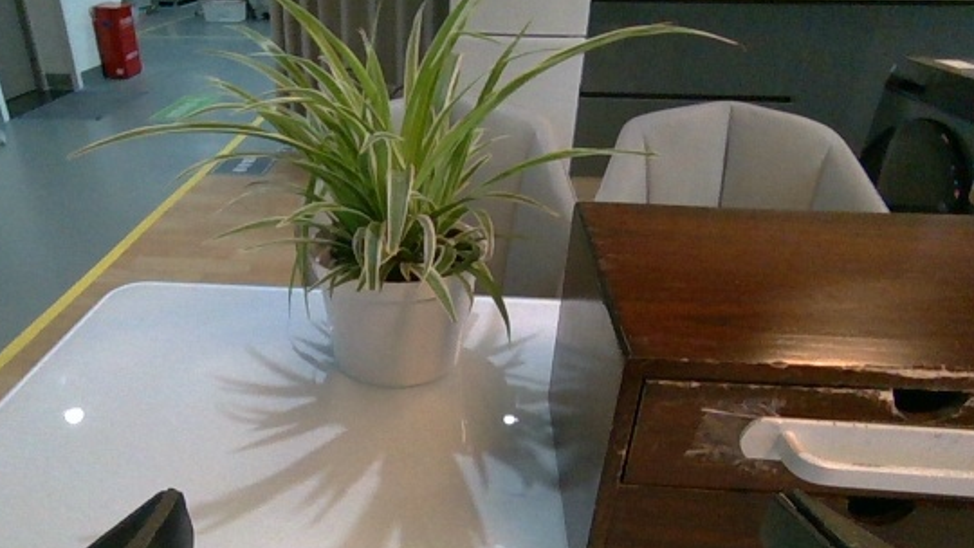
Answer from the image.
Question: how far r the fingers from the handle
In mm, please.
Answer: 395 millimetres.

